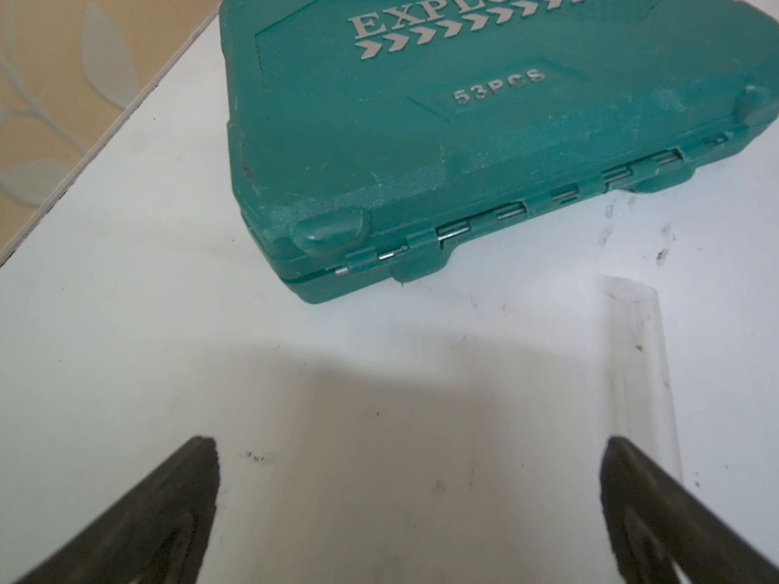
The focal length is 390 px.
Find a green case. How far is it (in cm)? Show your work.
Pixel: (454, 96)
Endpoints: (230, 152), (776, 22)
Apparent size = √((776 - 230)² + (152 - 22)²) = 561 px
True size ≈ 23.3 cm
Depth = focal length × true size / apparent size = 390 × 23.3 / 561 = 16.2 cm
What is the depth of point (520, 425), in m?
0.139
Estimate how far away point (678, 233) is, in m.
0.175
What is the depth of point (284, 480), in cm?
13.5
